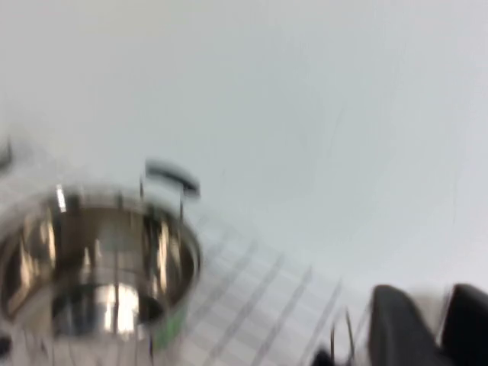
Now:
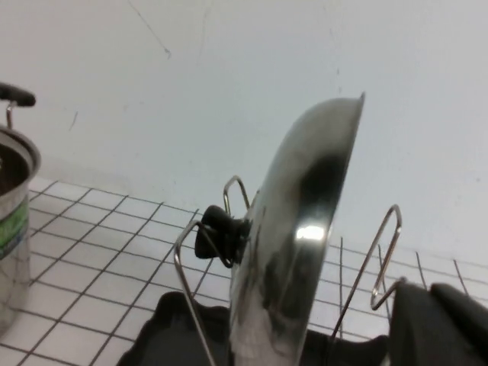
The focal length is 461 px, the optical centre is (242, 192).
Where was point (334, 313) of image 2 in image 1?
out of view
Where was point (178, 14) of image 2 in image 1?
[330, 103]
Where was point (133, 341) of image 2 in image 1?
out of view
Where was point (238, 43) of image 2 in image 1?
[378, 133]
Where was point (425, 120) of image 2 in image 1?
out of view
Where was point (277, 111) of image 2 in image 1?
[405, 190]
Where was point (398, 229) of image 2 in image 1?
out of view
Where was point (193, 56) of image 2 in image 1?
[337, 135]
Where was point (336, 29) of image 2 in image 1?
[472, 139]
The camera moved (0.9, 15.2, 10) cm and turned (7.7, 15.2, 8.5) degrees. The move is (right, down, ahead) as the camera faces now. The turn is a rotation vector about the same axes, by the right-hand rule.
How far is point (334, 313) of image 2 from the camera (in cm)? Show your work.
Match in image 1: out of view, so can't triangulate
Depth by eye ~ 46.8 cm
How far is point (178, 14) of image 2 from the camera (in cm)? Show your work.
Match in image 1: (330, 103)
Lens distortion: small
Without the rotation = (330, 103) rotated by (-7.7, -15.2, -8.5) degrees = (197, 164)
Disparity in y = 164 - 14 = 150 px
Pixels from centre = 164 - 192 = -28 px
Depth = (focal length * move down - pixels from centre * move ahead) / disparity = (461 * 15.2 - (-28) * 10) / 150 = (7007.2 - (-280)) / 150 = 7287.2 / 150 = 48.6 cm
